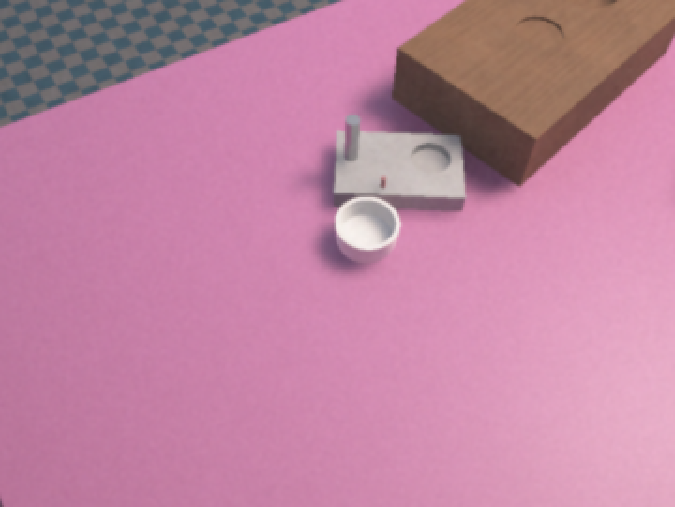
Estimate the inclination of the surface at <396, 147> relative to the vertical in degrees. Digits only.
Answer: 90
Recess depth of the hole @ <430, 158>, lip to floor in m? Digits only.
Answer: 0.007
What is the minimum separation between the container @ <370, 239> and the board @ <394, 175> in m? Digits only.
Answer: 0.006
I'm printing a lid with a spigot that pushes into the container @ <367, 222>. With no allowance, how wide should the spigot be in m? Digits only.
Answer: 0.040
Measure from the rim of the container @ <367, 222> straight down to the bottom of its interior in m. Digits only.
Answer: 0.016
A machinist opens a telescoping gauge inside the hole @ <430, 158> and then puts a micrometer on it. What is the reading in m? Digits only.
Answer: 0.031
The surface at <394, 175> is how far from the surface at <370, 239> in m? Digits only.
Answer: 0.054
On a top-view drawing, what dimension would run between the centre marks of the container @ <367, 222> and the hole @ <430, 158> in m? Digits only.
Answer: 0.081
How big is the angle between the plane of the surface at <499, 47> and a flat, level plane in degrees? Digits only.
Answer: 0
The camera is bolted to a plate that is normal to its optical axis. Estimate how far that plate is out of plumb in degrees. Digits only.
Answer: 56
